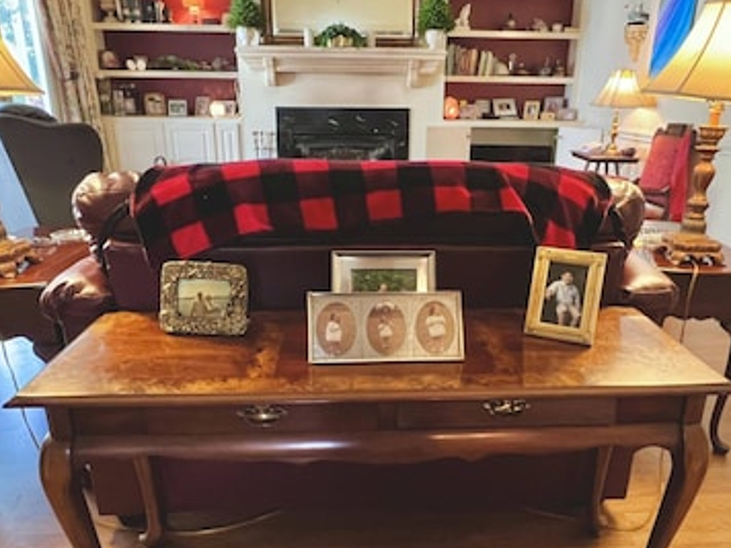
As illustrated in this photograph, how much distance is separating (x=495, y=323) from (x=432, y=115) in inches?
188

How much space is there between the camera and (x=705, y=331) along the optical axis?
3.11m

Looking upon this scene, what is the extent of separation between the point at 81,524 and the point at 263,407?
0.46 m

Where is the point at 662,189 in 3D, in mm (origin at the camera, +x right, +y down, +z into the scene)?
(1830, -510, 3727)

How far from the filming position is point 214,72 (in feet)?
19.6

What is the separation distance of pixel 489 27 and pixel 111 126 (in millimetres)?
3708

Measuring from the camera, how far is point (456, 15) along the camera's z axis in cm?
600

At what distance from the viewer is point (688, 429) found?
42.6 inches

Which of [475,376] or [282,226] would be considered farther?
[282,226]

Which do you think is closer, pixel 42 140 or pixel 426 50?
pixel 42 140

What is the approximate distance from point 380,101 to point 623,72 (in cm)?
242

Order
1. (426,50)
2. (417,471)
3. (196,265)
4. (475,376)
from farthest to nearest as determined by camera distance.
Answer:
(426,50), (417,471), (196,265), (475,376)

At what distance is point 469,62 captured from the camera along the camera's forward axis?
5.98 metres

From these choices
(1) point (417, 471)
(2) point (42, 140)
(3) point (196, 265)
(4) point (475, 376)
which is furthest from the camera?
(2) point (42, 140)

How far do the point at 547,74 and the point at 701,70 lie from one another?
4624mm

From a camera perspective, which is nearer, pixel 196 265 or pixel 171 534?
pixel 196 265

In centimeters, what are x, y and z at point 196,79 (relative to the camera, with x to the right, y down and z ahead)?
(-162, -185, 615)

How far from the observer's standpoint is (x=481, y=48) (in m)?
6.16

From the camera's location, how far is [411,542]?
1616 millimetres

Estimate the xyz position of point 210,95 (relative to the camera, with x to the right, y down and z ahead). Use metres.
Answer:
(-1.49, -1.71, 6.18)

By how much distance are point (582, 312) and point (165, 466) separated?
1149mm

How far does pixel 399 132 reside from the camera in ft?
19.0

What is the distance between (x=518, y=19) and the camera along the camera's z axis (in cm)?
610
